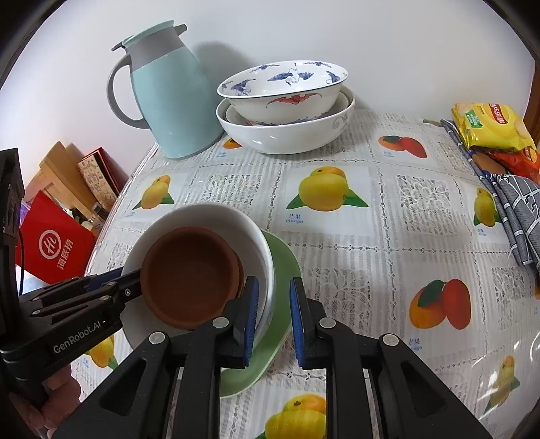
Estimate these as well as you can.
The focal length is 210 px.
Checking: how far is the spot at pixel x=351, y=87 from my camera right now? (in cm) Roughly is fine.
I'd estimate 30 cm.

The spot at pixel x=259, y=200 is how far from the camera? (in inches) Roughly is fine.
About 9 in from the camera.

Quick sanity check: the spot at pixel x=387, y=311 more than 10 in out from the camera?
nope

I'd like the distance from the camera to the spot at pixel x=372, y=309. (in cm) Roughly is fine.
The camera is 15 cm from the spot at pixel x=372, y=309.

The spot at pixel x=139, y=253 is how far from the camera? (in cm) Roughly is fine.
I'd say 14 cm.

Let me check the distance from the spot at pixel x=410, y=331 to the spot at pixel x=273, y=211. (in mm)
~181 mm

